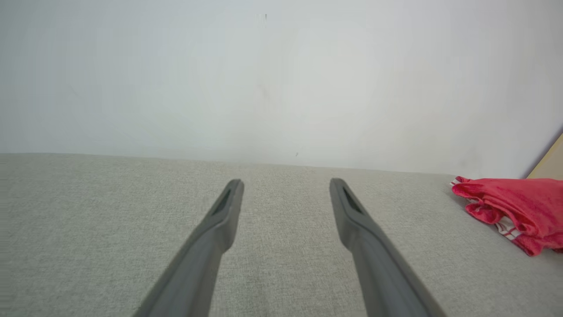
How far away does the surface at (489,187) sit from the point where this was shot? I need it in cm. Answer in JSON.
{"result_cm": 35.2}
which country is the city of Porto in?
Portugal
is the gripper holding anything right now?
nothing, it's empty
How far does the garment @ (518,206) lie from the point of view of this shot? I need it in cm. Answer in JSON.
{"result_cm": 31.2}
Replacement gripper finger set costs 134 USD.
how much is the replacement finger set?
The replacement finger set costs 134 USD.
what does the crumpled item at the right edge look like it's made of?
fabric
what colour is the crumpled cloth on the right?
red with some white
